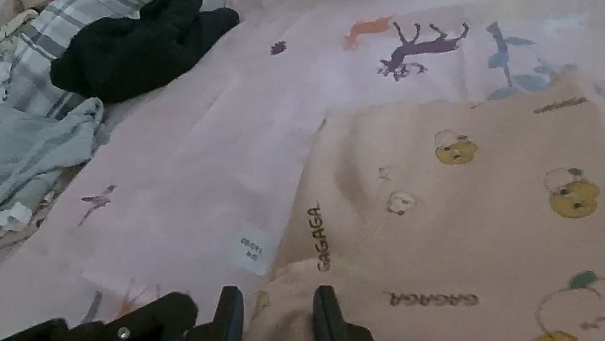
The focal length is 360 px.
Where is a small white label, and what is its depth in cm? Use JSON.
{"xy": [253, 249], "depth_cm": 19.8}
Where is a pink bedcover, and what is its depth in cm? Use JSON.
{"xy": [433, 11], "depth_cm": 33.4}
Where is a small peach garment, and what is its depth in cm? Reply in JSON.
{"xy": [478, 236], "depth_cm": 12.1}
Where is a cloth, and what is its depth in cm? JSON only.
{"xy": [119, 58], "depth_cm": 50.4}
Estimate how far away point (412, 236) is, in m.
0.13
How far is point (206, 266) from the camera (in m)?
0.20
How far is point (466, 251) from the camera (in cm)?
12.0
